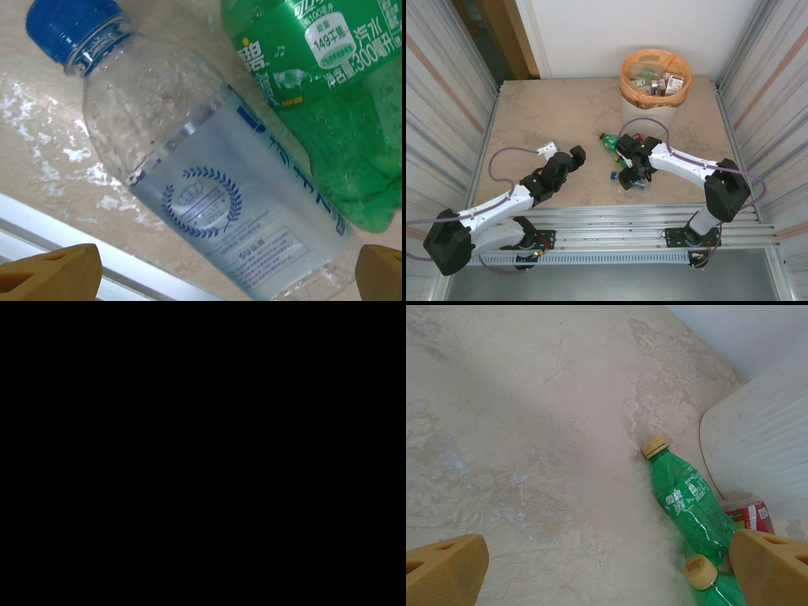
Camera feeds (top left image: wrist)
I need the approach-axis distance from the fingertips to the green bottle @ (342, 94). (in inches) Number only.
0.7

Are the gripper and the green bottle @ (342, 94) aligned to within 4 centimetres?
No.

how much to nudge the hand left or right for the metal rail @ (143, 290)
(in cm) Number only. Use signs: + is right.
-5.7

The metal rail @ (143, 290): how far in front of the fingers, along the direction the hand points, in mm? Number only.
57

